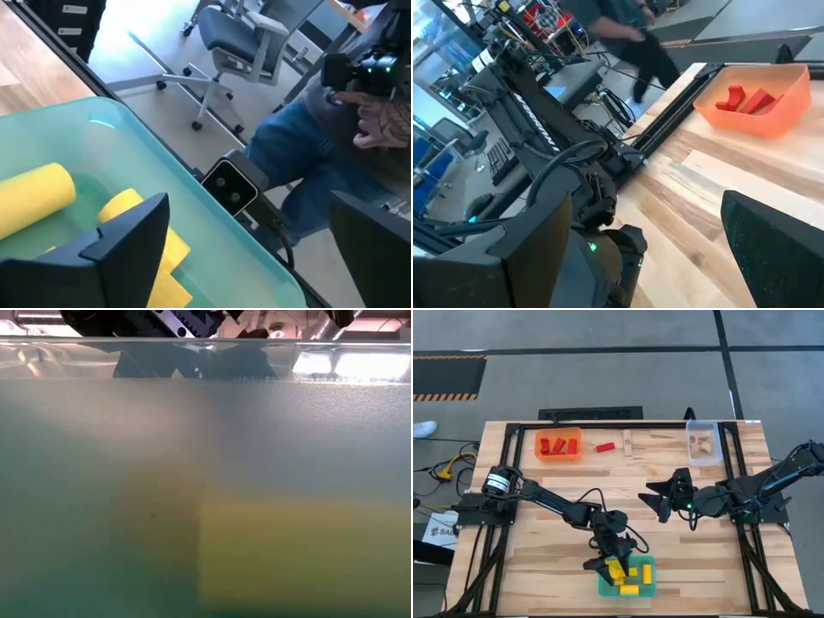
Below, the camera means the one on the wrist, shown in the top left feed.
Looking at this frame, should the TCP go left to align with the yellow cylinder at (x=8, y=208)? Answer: Yes.
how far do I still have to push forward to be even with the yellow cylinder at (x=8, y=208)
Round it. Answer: 3 centimetres.
